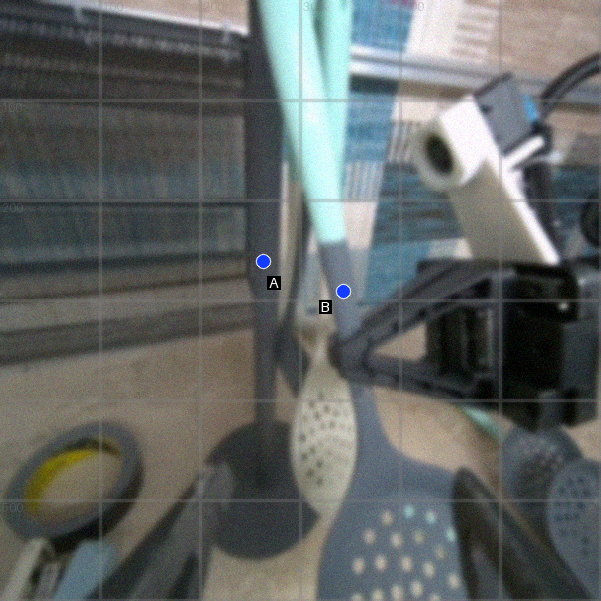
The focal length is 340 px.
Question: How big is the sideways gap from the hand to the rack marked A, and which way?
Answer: 5.0 cm left.

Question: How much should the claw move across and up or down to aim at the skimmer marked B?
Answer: 0.2 cm right and 2.0 cm up.

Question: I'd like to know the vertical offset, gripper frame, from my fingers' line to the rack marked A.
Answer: 0.5 cm up.

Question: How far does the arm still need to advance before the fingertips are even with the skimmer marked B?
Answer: 7.3 cm.

